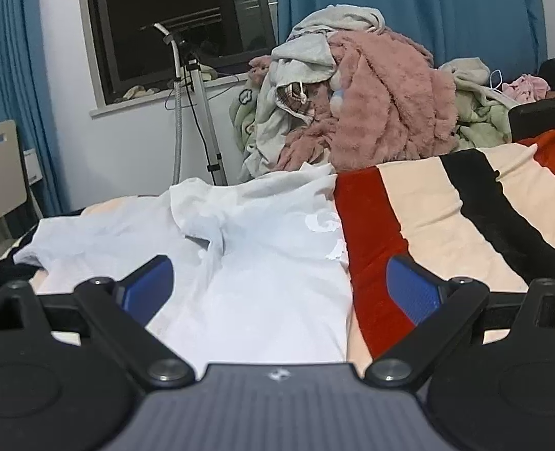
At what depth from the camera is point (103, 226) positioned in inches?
24.87

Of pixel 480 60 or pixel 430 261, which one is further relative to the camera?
pixel 480 60

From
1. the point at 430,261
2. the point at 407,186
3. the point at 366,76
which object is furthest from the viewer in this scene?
the point at 366,76

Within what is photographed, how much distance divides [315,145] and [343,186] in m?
0.624

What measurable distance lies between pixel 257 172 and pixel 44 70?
1.308m

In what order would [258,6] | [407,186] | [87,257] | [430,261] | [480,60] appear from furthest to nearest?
[258,6], [480,60], [407,186], [87,257], [430,261]

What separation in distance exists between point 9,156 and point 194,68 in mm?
825

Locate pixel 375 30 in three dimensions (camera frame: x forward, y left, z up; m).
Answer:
(1.198, -0.353, 0.686)

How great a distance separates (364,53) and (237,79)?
2.381ft

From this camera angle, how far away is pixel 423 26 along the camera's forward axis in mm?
1498

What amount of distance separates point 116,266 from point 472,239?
1.608 feet

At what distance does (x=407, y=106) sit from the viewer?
1.104 metres

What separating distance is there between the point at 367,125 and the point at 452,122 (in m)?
0.328

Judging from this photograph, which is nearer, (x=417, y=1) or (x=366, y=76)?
(x=366, y=76)

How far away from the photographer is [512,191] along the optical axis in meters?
0.519

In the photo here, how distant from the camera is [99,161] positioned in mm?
1794

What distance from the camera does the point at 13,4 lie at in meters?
1.349

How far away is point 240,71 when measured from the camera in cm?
170.3

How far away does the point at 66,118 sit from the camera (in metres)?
1.709

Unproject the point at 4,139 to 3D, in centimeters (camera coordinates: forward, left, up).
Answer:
(116.1, 105.4, 28.8)

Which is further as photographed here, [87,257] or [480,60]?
[480,60]

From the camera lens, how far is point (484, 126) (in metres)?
1.159

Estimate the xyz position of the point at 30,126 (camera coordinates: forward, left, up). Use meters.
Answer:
(1.602, 1.270, 0.459)
